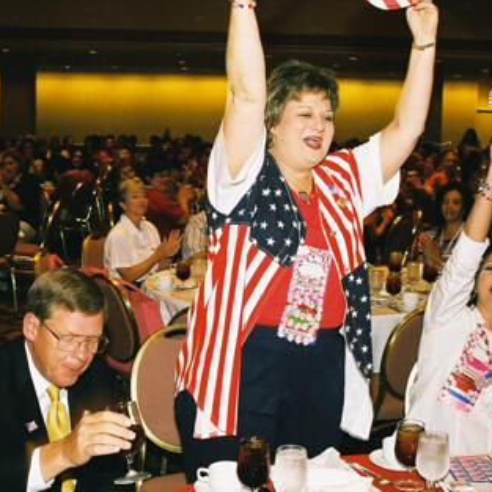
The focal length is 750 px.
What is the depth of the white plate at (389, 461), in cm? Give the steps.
Edges: (370, 452), (401, 471)
Physical size ≈ 9.8 cm
Size in the image = √((401 − 370)² + (471 − 452)²) = 36 px
Depth = focal length × physical size / size in the image = 750 × 9.8 / 36 = 204.2 cm
